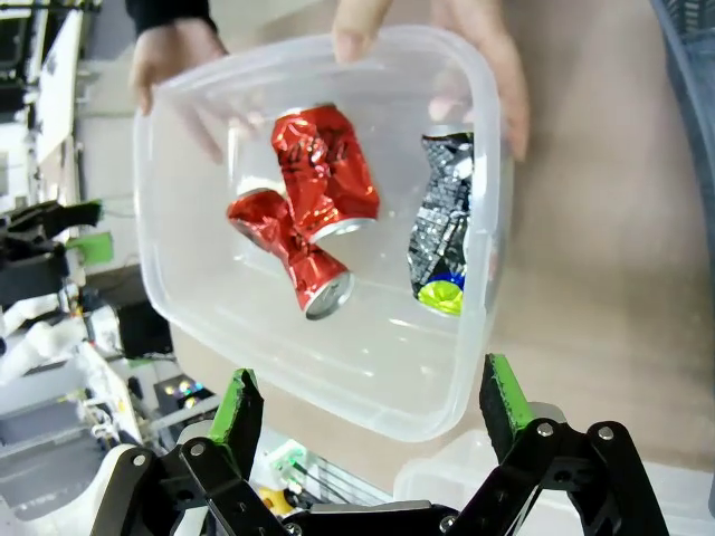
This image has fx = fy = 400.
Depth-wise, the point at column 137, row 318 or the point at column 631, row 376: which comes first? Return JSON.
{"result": "point at column 631, row 376"}
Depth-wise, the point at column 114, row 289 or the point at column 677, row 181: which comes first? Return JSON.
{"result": "point at column 677, row 181"}
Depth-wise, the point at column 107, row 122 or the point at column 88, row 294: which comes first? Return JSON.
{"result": "point at column 88, row 294"}
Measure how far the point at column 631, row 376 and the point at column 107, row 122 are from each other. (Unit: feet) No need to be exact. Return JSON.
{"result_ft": 10}
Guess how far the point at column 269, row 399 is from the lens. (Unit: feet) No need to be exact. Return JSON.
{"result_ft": 2}
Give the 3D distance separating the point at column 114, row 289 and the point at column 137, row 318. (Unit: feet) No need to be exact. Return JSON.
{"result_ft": 1}
